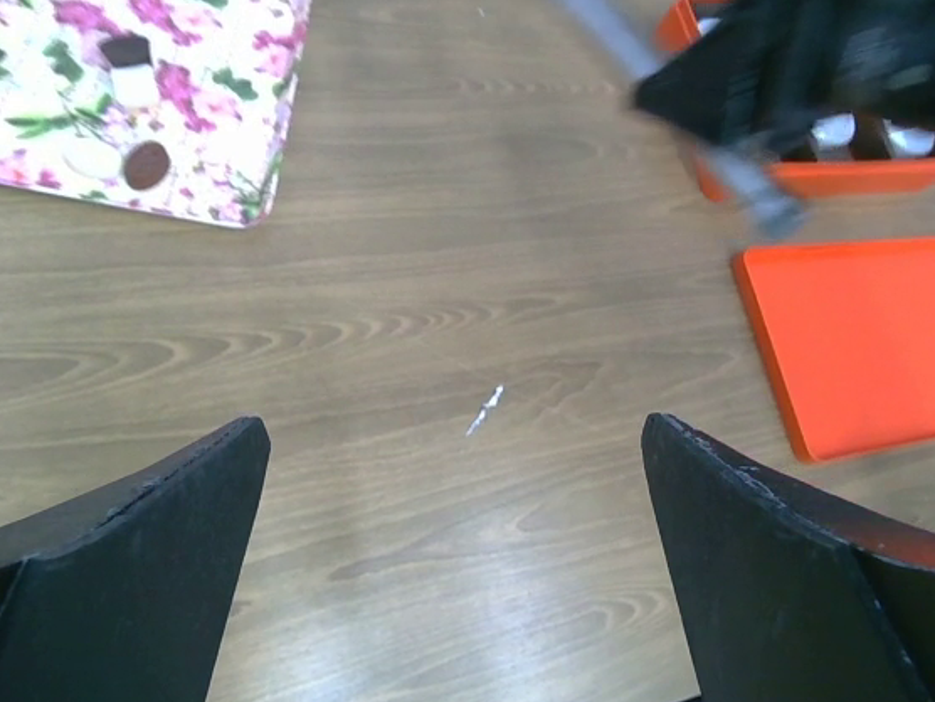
[request] If the frame stays fixed, which way must the picture move to put the orange box at pixel (808,179) in the centre, right or left?
[reply] left
[request] Is a small rightward camera yaw a good way to centre the floral tray at pixel (221,9)?
[reply] no
